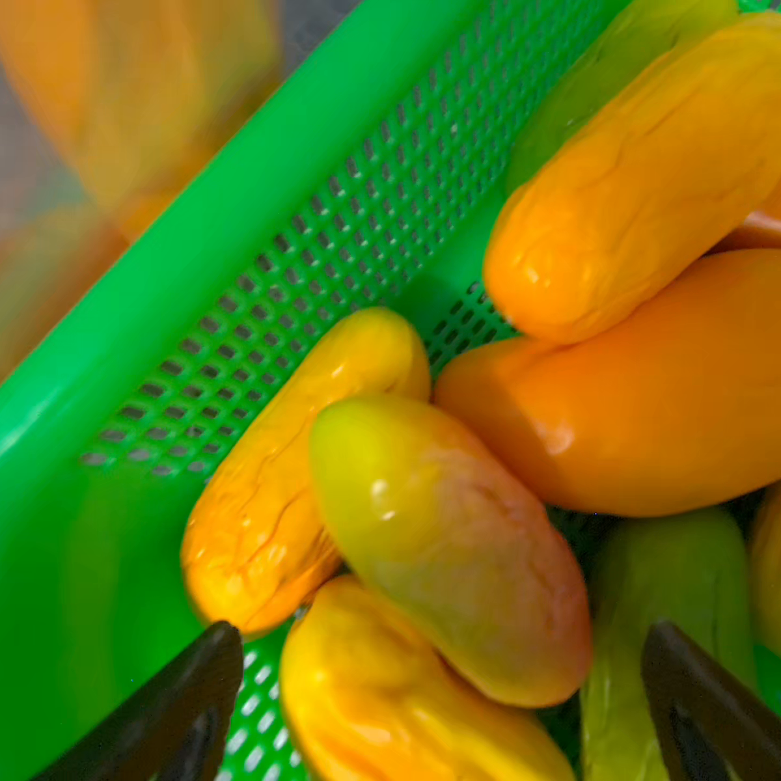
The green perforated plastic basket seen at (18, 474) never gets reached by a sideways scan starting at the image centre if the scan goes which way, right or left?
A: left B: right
B

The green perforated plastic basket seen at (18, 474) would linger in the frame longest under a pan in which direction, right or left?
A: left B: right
A

